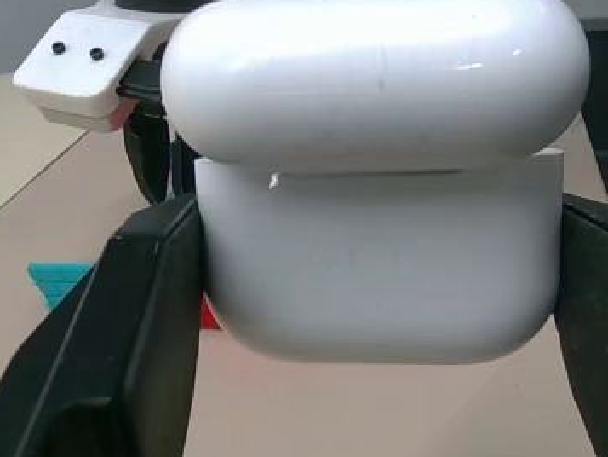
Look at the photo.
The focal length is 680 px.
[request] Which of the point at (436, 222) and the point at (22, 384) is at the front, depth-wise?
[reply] The point at (22, 384).
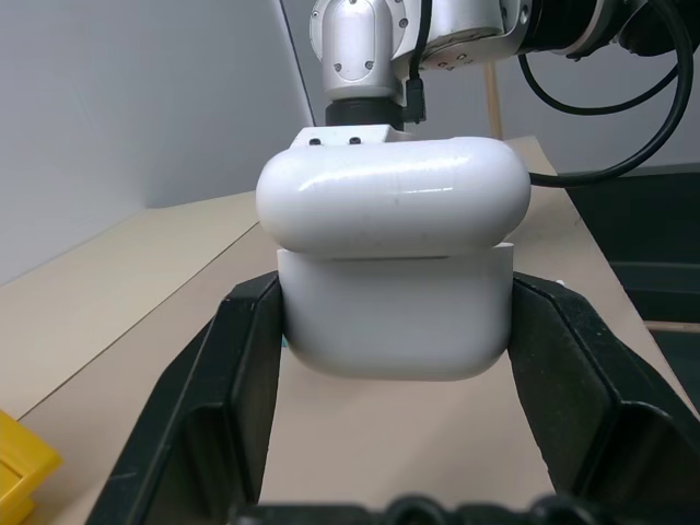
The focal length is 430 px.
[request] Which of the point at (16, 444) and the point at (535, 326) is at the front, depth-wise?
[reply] The point at (535, 326).
